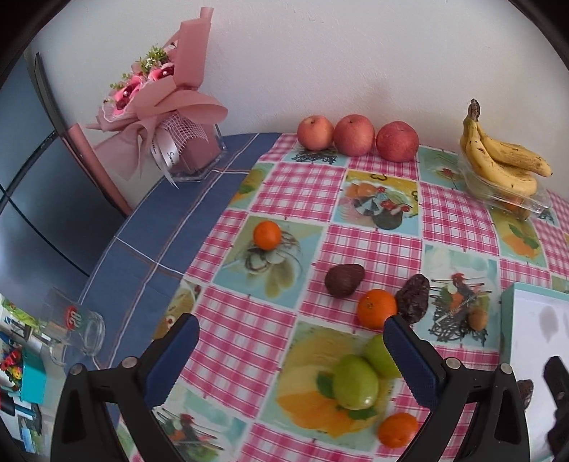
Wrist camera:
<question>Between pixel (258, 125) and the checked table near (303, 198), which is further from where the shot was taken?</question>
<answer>Pixel (258, 125).</answer>
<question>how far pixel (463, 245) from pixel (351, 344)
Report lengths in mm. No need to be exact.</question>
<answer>192 mm.</answer>
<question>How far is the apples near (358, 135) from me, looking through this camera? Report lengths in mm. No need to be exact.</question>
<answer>338 mm.</answer>
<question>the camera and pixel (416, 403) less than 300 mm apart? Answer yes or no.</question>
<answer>Yes.</answer>
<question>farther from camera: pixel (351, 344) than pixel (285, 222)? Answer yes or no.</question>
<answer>No.</answer>
